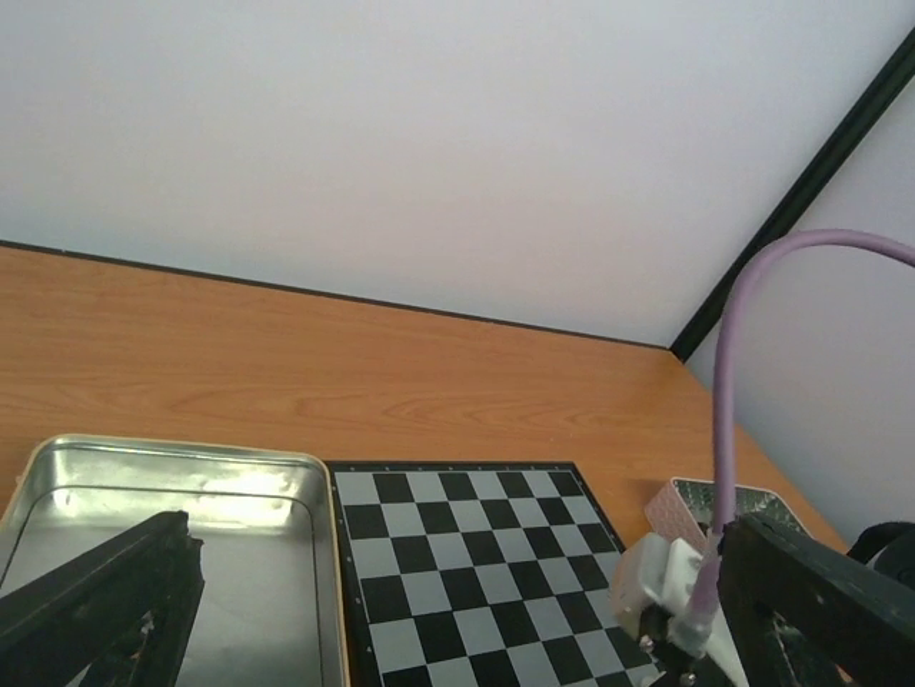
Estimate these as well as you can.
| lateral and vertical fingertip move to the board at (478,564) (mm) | right by 16; down by 273 |
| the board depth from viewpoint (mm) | 444 |
